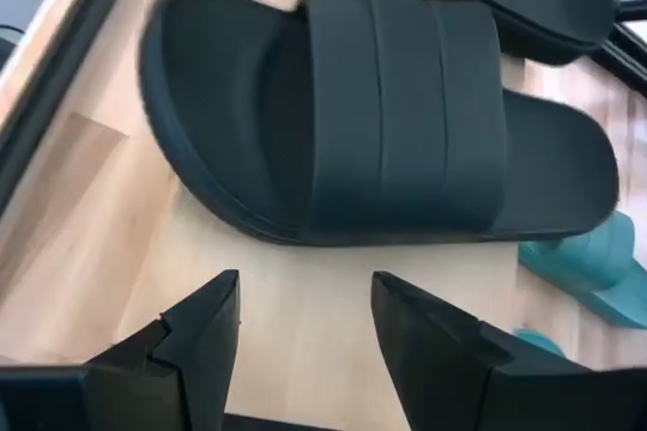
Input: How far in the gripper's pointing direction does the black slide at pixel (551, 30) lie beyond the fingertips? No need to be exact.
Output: 14 centimeters
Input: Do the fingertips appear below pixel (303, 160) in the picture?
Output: yes
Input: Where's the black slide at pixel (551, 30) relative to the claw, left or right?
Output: right
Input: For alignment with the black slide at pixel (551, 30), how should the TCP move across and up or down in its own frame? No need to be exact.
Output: right: 14 centimeters, up: 8 centimeters
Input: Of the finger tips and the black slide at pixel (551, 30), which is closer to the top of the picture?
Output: the black slide at pixel (551, 30)
